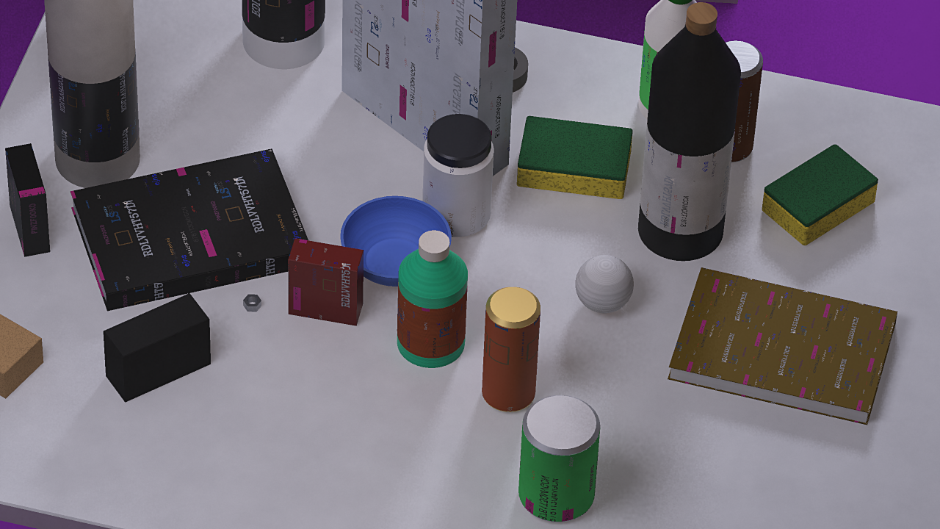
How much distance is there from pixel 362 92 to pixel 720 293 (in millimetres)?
454

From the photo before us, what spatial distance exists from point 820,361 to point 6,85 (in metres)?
1.879

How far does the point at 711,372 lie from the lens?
406.9 centimetres

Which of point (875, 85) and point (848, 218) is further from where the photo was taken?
point (875, 85)

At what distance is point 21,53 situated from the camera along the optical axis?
5688mm

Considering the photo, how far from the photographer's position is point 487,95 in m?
4.161

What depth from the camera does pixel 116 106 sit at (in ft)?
13.637

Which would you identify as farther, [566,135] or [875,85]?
[875,85]

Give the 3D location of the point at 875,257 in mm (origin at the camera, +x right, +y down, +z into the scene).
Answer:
(414, -7, 4204)

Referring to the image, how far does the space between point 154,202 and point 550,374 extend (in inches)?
17.69

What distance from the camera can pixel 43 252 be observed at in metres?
4.173

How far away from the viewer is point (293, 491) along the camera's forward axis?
13.050 feet

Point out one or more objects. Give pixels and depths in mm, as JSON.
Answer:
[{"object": "jar", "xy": [459, 172], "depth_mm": 4129}]

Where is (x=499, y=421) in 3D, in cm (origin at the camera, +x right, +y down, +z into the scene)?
(2.9, 15.4, 404.4)

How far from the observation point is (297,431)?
158.59 inches

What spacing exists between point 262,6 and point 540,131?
0.320 m

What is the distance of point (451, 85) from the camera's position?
4.175 m

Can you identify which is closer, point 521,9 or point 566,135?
point 566,135
